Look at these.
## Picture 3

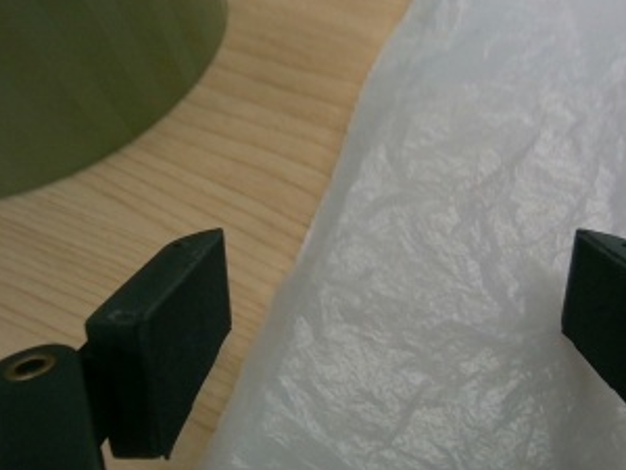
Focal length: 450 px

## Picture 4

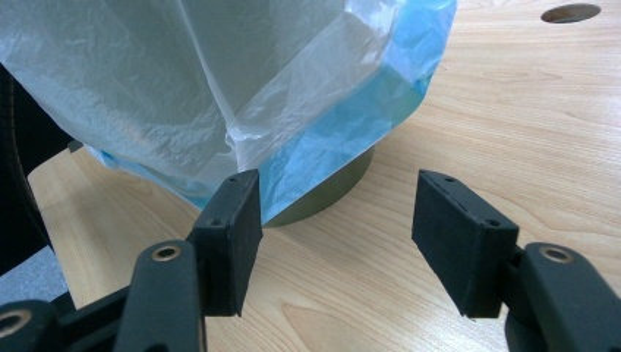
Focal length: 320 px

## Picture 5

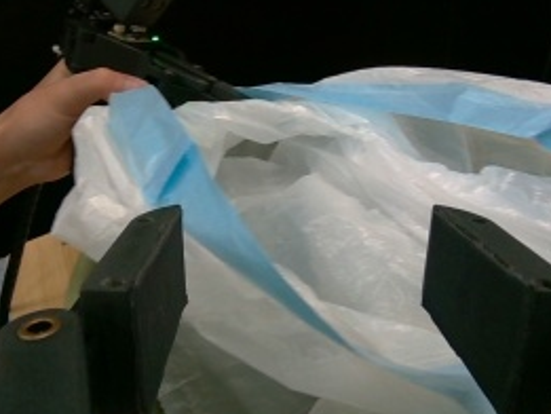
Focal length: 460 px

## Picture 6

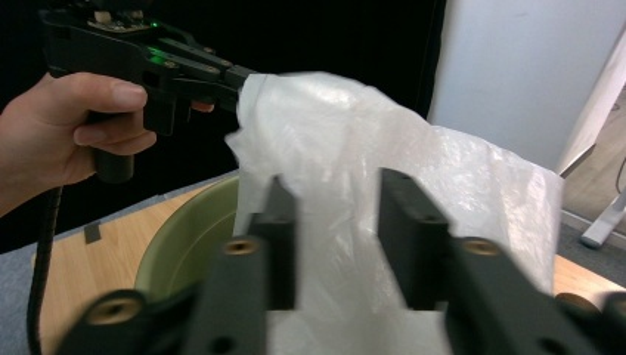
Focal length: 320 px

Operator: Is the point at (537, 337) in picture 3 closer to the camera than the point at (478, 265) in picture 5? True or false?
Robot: False
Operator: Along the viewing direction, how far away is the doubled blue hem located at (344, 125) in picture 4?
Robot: 139mm
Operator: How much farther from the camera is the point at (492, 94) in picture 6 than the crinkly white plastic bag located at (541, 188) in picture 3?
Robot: 1523mm
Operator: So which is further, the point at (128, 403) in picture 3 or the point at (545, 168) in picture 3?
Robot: The point at (545, 168) in picture 3
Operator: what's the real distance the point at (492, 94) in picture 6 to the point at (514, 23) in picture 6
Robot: 334mm
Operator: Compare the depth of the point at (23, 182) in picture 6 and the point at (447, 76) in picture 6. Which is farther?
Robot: The point at (447, 76) in picture 6
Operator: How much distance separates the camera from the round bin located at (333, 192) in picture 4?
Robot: 234mm
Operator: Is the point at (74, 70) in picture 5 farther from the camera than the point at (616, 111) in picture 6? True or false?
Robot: False
